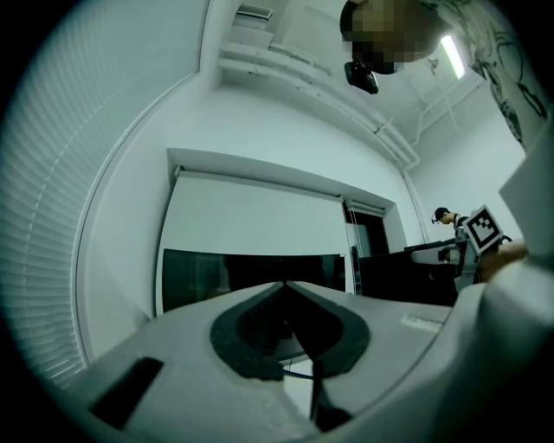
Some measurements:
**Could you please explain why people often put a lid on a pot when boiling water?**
A lid traps heat and steam, so the water boils faster and uses less energy.

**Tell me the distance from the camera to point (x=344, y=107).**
1113mm

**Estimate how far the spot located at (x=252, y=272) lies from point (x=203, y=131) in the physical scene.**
868mm

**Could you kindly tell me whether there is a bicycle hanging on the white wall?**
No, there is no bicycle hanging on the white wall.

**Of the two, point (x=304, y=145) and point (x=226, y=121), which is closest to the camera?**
point (x=226, y=121)

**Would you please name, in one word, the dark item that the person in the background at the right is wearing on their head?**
Cap

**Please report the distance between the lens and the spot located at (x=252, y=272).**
354mm

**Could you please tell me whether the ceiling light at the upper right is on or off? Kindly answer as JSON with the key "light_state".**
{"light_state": "on"}

